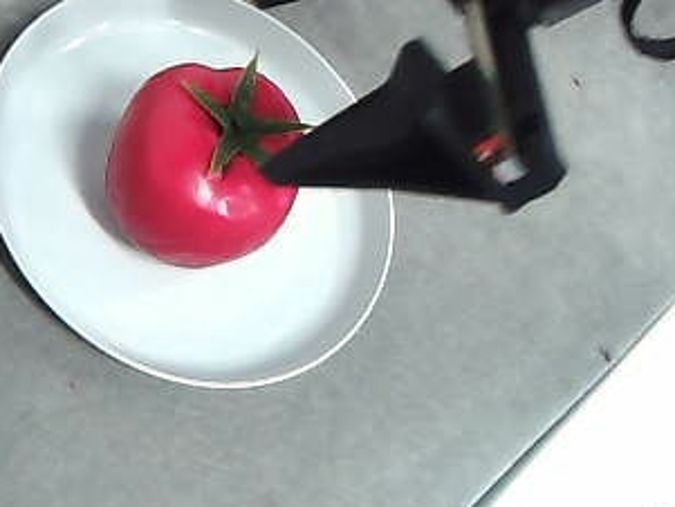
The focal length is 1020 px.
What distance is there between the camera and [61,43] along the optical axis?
434 mm

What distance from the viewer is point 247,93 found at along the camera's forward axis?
0.39 meters

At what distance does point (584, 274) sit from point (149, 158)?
0.27 m

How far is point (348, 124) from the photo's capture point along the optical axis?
31.7cm

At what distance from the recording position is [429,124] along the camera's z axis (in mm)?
298

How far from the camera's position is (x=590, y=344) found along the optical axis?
53.1cm

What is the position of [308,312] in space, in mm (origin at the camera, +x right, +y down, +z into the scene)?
(-13, 26, 451)

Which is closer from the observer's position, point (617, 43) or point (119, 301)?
point (119, 301)

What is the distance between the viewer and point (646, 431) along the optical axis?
1.732ft

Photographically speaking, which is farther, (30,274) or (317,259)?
(317,259)

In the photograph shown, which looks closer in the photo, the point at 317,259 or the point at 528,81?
the point at 528,81

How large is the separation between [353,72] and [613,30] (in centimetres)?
19.6

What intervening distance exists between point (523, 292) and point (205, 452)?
0.20 m

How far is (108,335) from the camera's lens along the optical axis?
1.313 ft

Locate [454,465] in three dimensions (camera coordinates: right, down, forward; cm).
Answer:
(5.3, 9.7, 46.3)

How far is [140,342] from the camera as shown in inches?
16.01

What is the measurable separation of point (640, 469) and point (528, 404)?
70 millimetres

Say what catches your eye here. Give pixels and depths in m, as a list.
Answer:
- plate (90, 272): 0.407 m
- tomato (196, 167): 0.379 m
